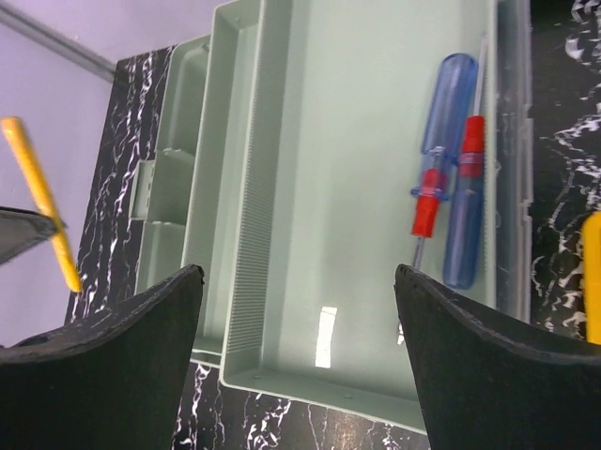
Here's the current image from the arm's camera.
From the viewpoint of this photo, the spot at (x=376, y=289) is 24.8 cm away.
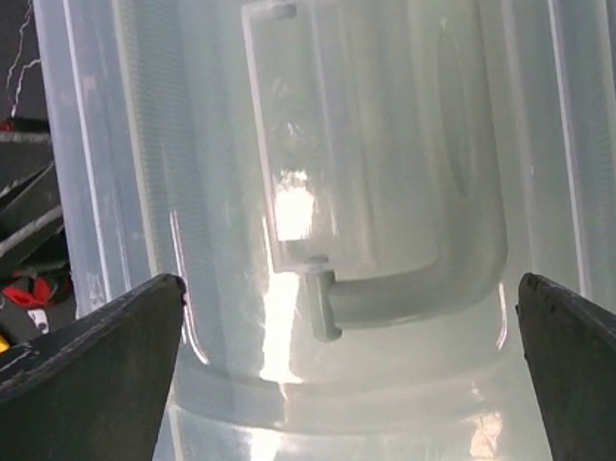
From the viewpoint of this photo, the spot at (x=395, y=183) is 16.2 cm away.
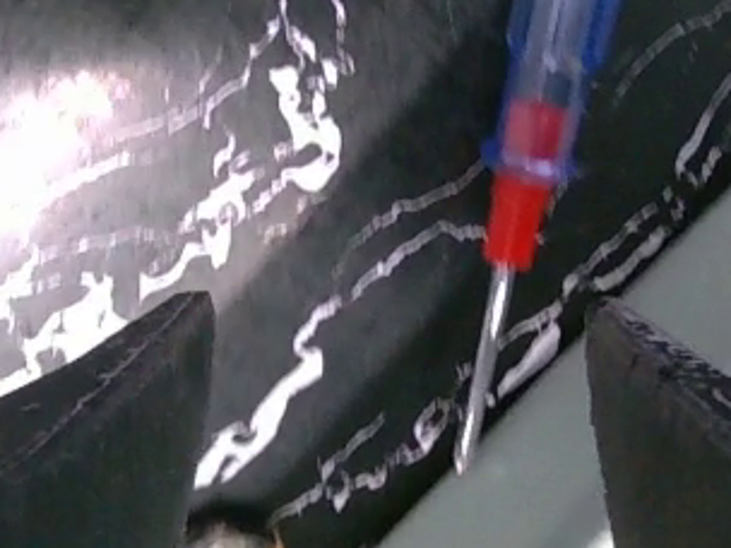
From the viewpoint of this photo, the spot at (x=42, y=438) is 8.9 cm away.
